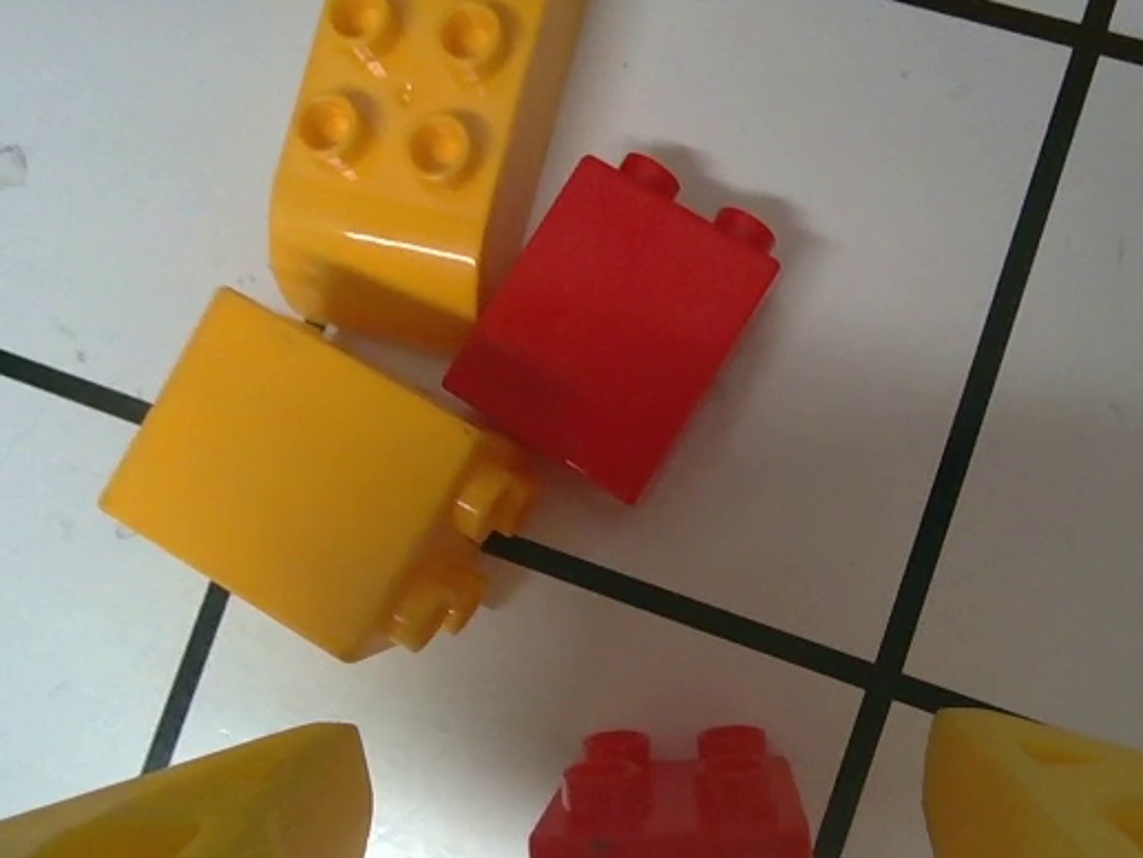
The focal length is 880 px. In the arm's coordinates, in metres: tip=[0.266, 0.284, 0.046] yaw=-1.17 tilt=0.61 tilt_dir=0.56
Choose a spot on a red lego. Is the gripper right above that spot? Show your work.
Red lego: pixel (673, 854)
Spot straight below the gripper: (667, 710)
Offset right in the image ≈ 0.003 m
Offset up in the image ≈ -0.011 m
Image right, in the arm's axes = (cos(yaw), sin(yaw)) = (cos(-1.17), sin(-1.17)) = (0.390, -0.921)
Image up, in the arm's axes = (-sin(yaw), cos(yaw)) = (0.921, 0.390)
Move = offset right × image right + offset up × image up = 0.003 × (0.390, -0.921) + (-0.011) × (0.921, 0.390) = (-0.009, -0.007) m
Goal = tip + move = (0.266, 0.284) + (-0.009, -0.007) = (0.257, 0.277) m
Distance to move = √((-0.009)² + (-0.007)²) = 0.011 m
Lined up (within 0.02 m)? 0.011 < 0.02, so yes
